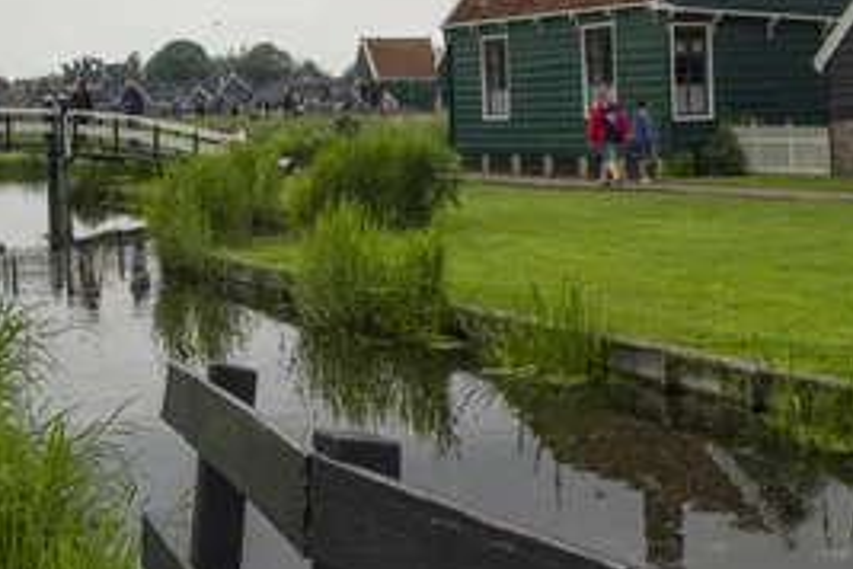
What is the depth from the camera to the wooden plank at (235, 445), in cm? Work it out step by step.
Edge pixels: (166, 372), (307, 505)
Real size parallel to the image plane ≈ 36.5 cm
Size in pixels = √((307 − 166)² + (505 − 372)²) = 194 px
Focal length ≈ 1540 px
Distance from the camera = focal length × real size / size in pixels = 1540 × 36.5 / 194 = 289.7 cm
